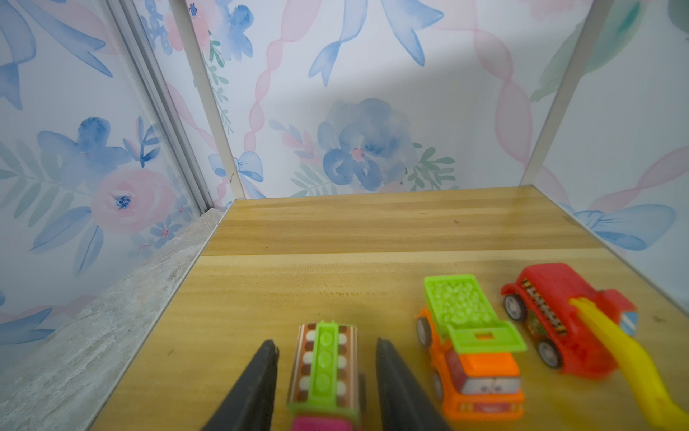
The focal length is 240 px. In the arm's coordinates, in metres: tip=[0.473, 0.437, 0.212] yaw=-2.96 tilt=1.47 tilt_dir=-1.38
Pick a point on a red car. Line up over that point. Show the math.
Red car: at (537, 298)
Where the gripper would land: (323, 352)
Offset right in the image: about 0.102 m
Offset up in the image: about 0.023 m
Image right, in the arm's axes = (cos(yaw), sin(yaw)) = (cos(-2.96), sin(-2.96)) = (-0.984, -0.181)
Image up, in the arm's axes = (-sin(yaw), cos(yaw)) = (0.181, -0.984)
Move = offset right * image right + offset up * image up = 0.102 * (-0.984, -0.181) + 0.023 * (0.181, -0.984) = (-0.096, -0.041) m
Goal = tip + move = (0.473, 0.437) + (-0.096, -0.041) = (0.377, 0.396) m
Distance to move = sqrt((-0.096)^2 + (-0.041)^2) = 0.104 m
Lined up already (within 0.02 m)? 0.104 >= 0.02, so no
